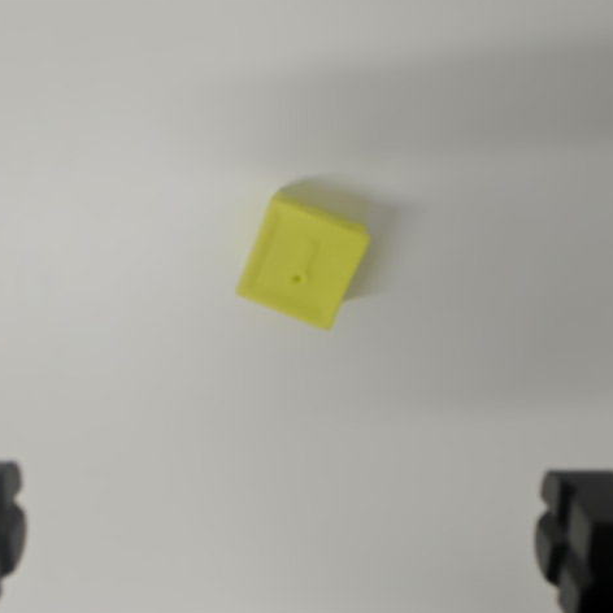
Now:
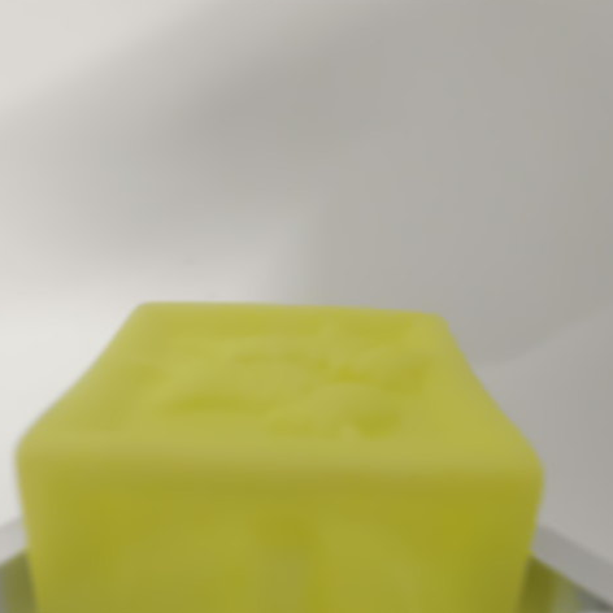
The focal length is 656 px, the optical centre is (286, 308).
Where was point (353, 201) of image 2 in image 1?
[348, 193]
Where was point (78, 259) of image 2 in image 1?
[224, 175]
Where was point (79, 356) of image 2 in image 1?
[206, 218]
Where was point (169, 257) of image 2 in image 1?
[263, 188]
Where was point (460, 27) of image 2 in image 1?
[413, 138]
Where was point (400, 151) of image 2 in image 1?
[374, 178]
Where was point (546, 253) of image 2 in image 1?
[419, 243]
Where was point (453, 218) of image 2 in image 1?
[386, 215]
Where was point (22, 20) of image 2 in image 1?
[243, 71]
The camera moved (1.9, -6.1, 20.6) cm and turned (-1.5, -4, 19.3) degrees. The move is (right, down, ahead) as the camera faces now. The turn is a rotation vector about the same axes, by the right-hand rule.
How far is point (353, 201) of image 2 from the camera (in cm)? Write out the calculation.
Same point in image 1: (348, 193)
Lens distortion: small
Corrected for the turn = (348, 193) rotated by (1.5, 4, -19.3) degrees = (349, 153)
Parallax in y = 153 - 201 = -48 px
Pixels from centre = 153 - 308 = -155 px
Depth = (focal length * move down - pixels from centre * move ahead) / parallax = (656 * (-6.1) - (-155) * 20.6) / (-48) = (-4001.6 - (-3193)) / (-48) = -808.6 / (-48) = 16.8 cm
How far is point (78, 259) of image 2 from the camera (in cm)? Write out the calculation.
Same point in image 1: (224, 175)
Lens distortion: small
Corrected for the turn = (224, 175) rotated by (1.5, 4, -19.3) degrees = (226, 179)
Parallax in x = 226 - 78 = 148 px
Pixels from centre = 226 - 286 = -60 px
Depth = (focal length * move right - pixels from centre * move ahead) / parallax = (656 * 1.9 - (-60) * 20.6) / 148 = (1246.4 - (-1236)) / 148 = 2482.4 / 148 = 16.8 cm
